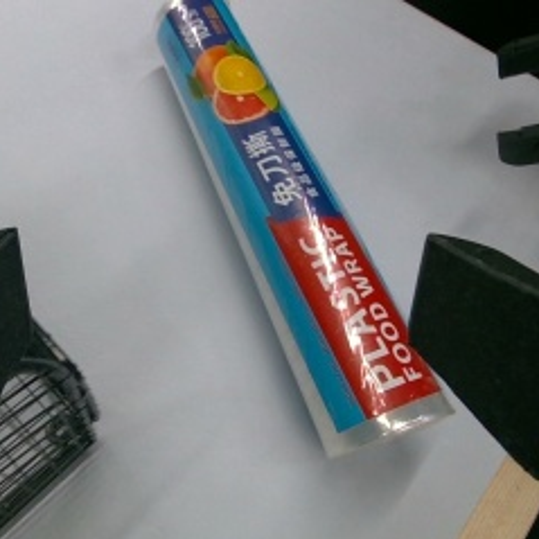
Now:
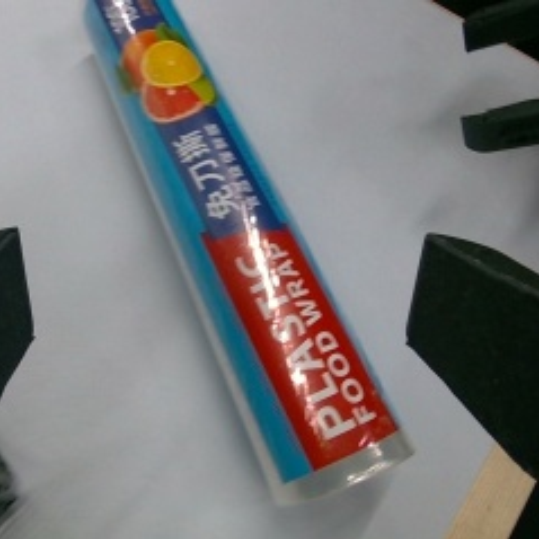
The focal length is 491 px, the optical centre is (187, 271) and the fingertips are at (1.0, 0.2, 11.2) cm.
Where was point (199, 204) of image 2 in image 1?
[265, 192]
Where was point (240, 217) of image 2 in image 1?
[302, 205]
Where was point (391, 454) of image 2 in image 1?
[435, 409]
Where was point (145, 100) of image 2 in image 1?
[216, 104]
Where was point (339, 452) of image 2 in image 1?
[390, 404]
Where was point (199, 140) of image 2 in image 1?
[265, 139]
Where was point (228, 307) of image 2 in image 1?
[290, 279]
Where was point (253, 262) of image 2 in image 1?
[314, 242]
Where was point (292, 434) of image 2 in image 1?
[347, 387]
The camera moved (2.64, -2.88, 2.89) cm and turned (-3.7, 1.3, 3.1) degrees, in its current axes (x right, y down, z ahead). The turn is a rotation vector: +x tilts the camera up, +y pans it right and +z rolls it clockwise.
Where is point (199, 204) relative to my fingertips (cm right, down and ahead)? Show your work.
Same point in image 1: (265, 192)
Lens distortion: small
Corrected for the turn = (265, 192) rotated by (3.7, -1.3, -3.1) degrees = (249, 156)
Shift in x = 249 - 199 = 50 px
Pixels from centre = 249 - 187 = 62 px
Depth = (focal length × move right - pixels from centre × move ahead) / shift = (491 × 2.64 - 62 × 2.89) / 50 = (1296.24 - 179.18) / 50 = 1117.06 / 50 = 22.3 cm
Right of the camera = (x - centre x) × depth / focal length = (199 - 187) × 22.3 / 491 = 0.5 cm
Down from the camera = (y - centre y) × depth / focal length = (204 - 271) × 22.3 / 491 = -3.0 cm
Offset = (right, down, depth) - fingertips = (0.5, -3.0, 22.3) - (1.0, 0.2, 11.2) = (-0.5, -3.2, 11.1) cm
If I closed now, would that point be between the fingertips? no
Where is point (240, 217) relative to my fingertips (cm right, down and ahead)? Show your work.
Same point in image 1: (302, 205)
Lens distortion: small
Corrected for the turn = (302, 205) rotated by (3.7, -1.3, -3.1) degrees = (287, 167)
Shift in y = 167 - 217 = -50 px
Pixels from centre = 167 - 271 = -104 px
Depth = (focal length × move down - pixels from centre × move ahead) / shift = (491 × (-2.88) - (-104) × 2.89) / (-50) = (-1414.08 - (-300.56)) / (-50) = -1113.52 / (-50) = 22.3 cm
Right of the camera = (x - centre x) × depth / focal length = (240 - 187) × 22.3 / 491 = 2.4 cm
Down from the camera = (y - centre y) × depth / focal length = (217 - 271) × 22.3 / 491 = -2.5 cm
Offset = (right, down, depth) - fingertips = (2.4, -2.5, 22.3) - (1.0, 0.2, 11.2) = (1.4, -2.7, 11.1) cm
If I closed now, would that point be between the fingertips? no
